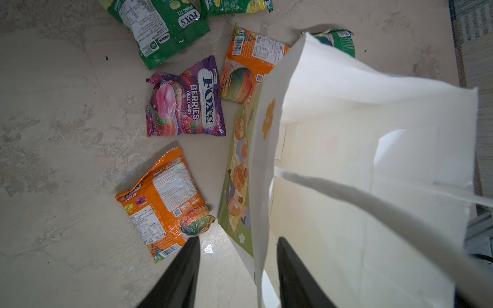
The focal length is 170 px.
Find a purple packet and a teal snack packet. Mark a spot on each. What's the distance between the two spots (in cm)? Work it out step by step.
Purple packet: at (183, 110), depth ≈ 28.6 cm
Teal snack packet: at (336, 37), depth ≈ 34.9 cm
Gap in the image plane ≈ 32.7 cm
Depth gap = 34.9 − 28.6 = 6.3 cm
Total distance = √(gap in the image plane² + depth gap²) = √(32.7² + 6.3²) = 33.3 cm
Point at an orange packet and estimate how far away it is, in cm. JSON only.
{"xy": [254, 55], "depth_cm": 32.6}
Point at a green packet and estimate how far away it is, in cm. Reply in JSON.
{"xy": [165, 23], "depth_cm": 29.0}
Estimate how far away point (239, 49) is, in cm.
32.7
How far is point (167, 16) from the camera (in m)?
0.291
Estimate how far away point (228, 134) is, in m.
0.350
